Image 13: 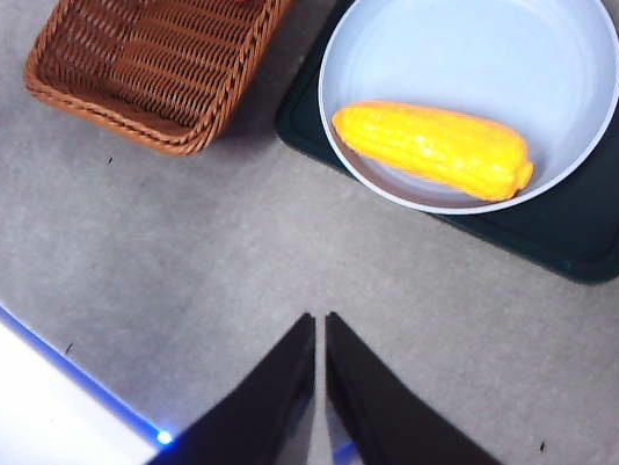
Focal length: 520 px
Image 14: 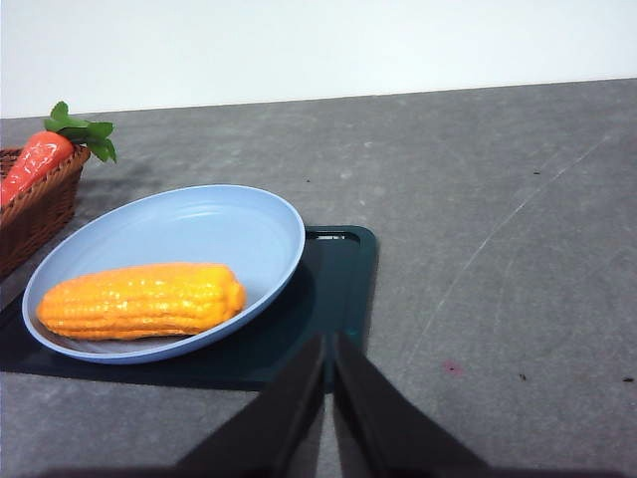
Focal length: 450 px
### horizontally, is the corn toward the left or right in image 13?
right

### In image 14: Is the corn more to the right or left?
left

